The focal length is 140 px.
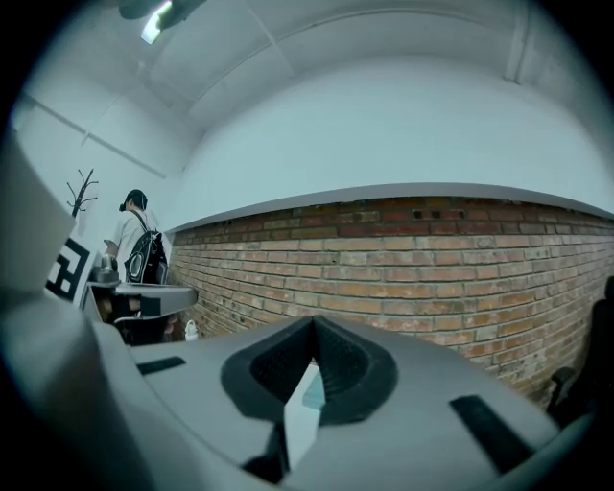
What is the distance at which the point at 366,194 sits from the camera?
50.7cm

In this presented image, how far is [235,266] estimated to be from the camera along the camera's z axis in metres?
0.80

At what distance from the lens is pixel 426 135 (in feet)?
1.31

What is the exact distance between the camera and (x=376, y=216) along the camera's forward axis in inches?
21.96

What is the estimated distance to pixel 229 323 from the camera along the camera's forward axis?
0.72 metres

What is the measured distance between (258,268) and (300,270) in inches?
9.83

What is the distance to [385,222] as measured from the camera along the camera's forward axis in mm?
538

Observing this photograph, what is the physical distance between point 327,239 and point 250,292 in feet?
1.59

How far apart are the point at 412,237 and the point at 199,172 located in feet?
5.85

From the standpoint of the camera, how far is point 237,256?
0.81 metres

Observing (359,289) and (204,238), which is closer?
(359,289)

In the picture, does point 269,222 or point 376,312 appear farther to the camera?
point 269,222

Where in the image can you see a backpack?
(137, 252)

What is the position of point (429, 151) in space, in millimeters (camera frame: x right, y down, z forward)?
(424, -336, 386)

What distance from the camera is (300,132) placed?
654 millimetres

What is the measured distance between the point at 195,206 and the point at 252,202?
723 millimetres

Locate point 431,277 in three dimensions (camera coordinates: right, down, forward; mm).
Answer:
(423, 118, 425)

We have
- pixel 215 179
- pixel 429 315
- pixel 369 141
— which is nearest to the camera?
pixel 429 315
